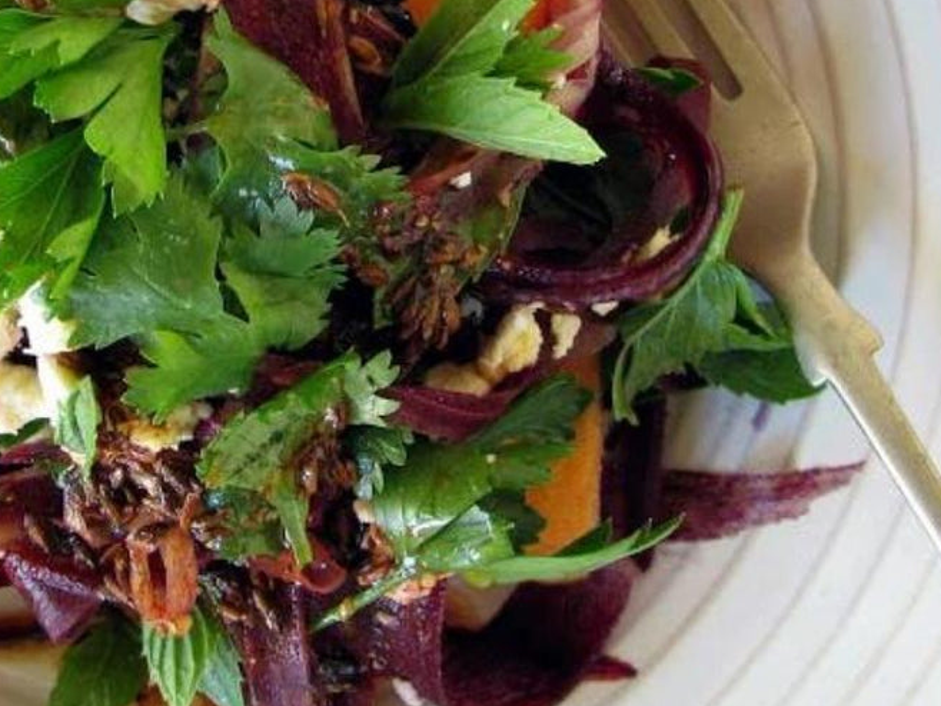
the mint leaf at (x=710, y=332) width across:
0.027 m.
